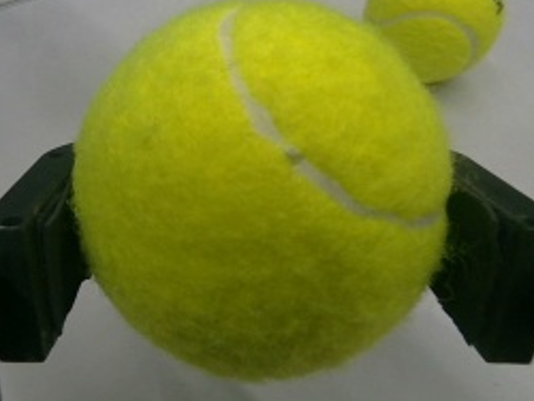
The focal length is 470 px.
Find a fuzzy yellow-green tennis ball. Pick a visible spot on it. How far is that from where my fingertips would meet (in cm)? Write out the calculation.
Where the fingertips would meet: pixel (247, 186), depth ~ 11.2 cm
Fuzzy yellow-green tennis ball: pixel (263, 167), depth ~ 4.7 cm
Forward = object depth - fingertip depth = 4.7 - 11.2 = -6.5 cm
Right of the fingertips ~ -0.3 cm
Down from the fingertips ~ -0.6 cm
Distance = sqrt(forward**2 + right**2 + down**2) = sqrt((-6.5)**2 + (-0.3)**2 + (-0.6)**2) = 6.5 cm
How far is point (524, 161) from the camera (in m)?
0.21
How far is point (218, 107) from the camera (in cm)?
4.9
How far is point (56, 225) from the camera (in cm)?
7.2
